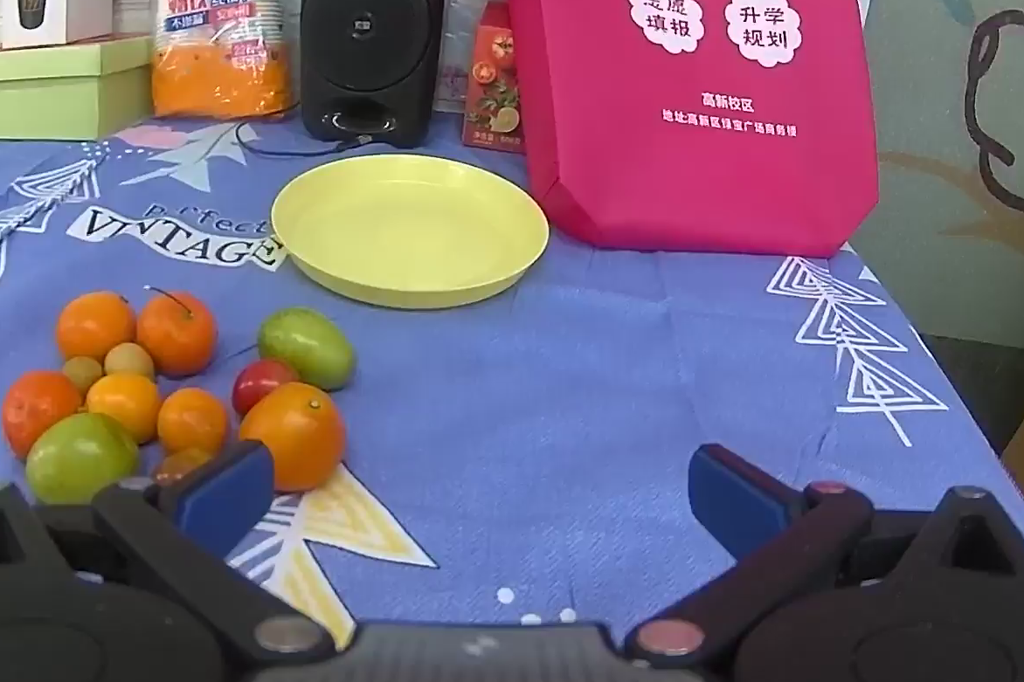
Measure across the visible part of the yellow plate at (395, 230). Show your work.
Physical size ≈ 18.1 cm
Opposite edges: (273, 222), (547, 240)
Size in the image = √((547 − 273)² + (240 − 222)²) = 275 px
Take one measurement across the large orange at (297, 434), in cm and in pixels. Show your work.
Physical size ≈ 3.9 cm
Opposite edges: (268, 394), (329, 478)
Size in the image = √((329 − 268)² + (478 − 394)²) = 104 px
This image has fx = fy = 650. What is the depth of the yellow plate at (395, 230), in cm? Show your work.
Distance from the camera = focal length × physical size / size in the image = 650 × 18.1 / 275 = 42.8 cm
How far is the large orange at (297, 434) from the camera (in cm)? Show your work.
Distance from the camera = focal length × physical size / size in the image = 650 × 3.9 / 104 = 24.4 cm
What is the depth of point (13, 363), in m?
0.274
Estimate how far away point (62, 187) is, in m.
0.455
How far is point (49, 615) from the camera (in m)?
0.049
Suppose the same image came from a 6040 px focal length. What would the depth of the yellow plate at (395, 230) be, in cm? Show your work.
Distance from the camera = focal length × physical size / size in the image = 6040 × 18.1 / 275 = 397.5 cm
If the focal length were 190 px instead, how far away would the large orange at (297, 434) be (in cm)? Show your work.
Distance from the camera = focal length × physical size / size in the image = 190 × 3.9 / 104 = 7.1 cm
